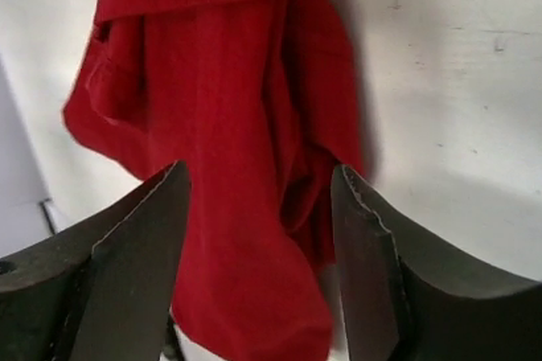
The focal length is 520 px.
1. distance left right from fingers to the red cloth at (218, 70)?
Roughly 1.6cm left for the red cloth at (218, 70).
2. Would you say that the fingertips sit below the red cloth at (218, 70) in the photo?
Yes.
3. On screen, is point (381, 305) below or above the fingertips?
Point (381, 305) appears below the fingertips in the camera image.
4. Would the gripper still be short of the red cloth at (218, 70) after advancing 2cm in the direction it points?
yes
